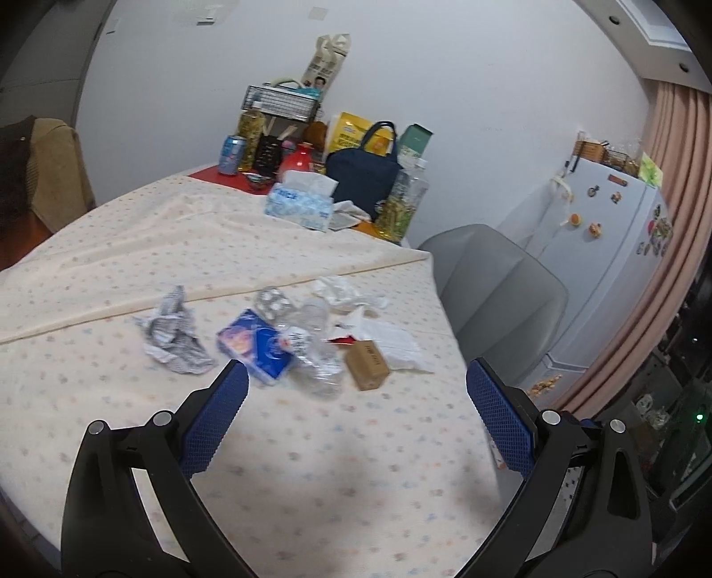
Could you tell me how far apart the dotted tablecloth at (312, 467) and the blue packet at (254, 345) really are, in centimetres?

About 12.4 cm.

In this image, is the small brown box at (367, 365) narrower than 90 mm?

Yes.

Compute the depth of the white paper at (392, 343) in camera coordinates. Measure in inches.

About 13.8 in.

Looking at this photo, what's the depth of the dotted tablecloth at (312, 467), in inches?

About 7.2 in.

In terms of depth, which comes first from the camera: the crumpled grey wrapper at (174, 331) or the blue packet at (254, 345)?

The crumpled grey wrapper.

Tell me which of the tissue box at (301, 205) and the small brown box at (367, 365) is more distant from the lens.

The tissue box.

